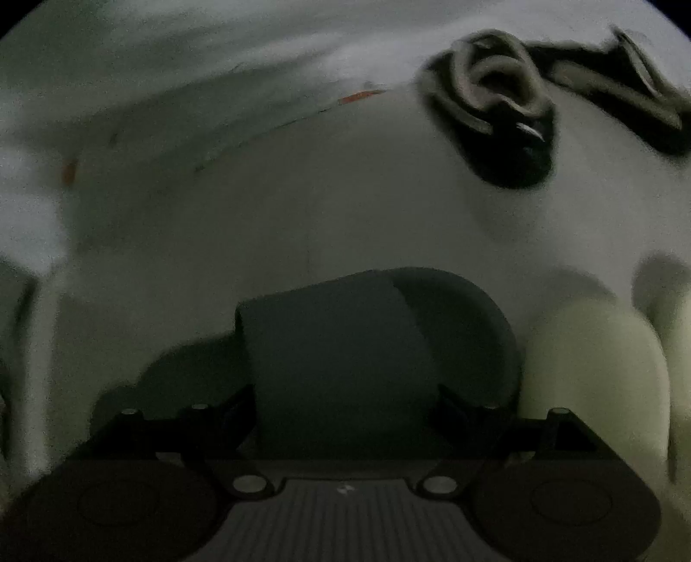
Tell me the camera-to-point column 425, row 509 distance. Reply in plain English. Along the camera's viewing axis, point column 425, row 509 is 2.0 inches out.
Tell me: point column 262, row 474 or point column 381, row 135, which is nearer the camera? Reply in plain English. Between point column 262, row 474 and point column 381, row 135, the lens is nearest to point column 262, row 474.
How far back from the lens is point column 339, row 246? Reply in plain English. The camera sees point column 339, row 246 at a depth of 10.9 inches.
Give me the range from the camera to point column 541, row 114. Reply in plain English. Point column 541, row 114 is at a depth of 7.4 inches.
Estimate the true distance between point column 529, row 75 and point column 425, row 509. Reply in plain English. The Euclidean distance from point column 529, row 75 to point column 425, row 509 measures 12.3 inches.
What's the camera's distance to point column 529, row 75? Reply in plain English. From the viewpoint of this photo, point column 529, row 75 is 7.5 inches away.
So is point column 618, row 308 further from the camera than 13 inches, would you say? No
